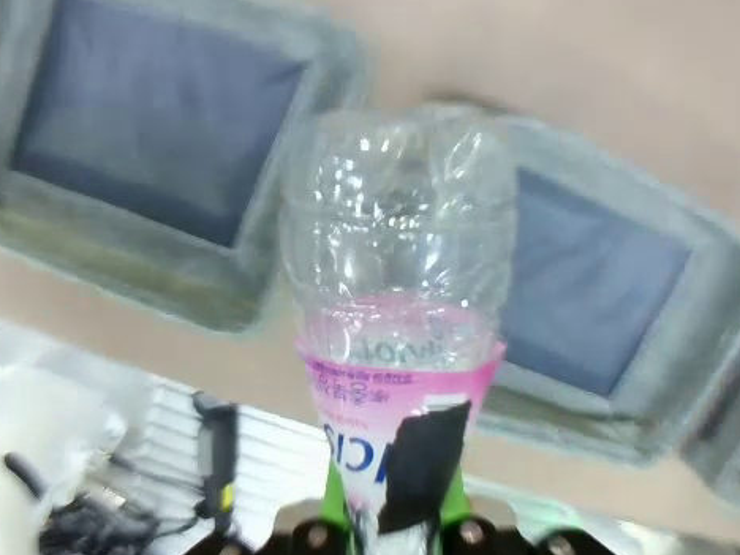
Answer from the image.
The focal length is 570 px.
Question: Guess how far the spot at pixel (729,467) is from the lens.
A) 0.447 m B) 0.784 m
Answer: A

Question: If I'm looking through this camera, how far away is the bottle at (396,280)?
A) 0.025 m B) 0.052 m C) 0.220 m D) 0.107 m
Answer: D

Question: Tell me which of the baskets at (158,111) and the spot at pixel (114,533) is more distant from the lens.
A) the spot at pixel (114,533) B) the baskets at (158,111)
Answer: A

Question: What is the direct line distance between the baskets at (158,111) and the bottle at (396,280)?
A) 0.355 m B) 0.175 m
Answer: A

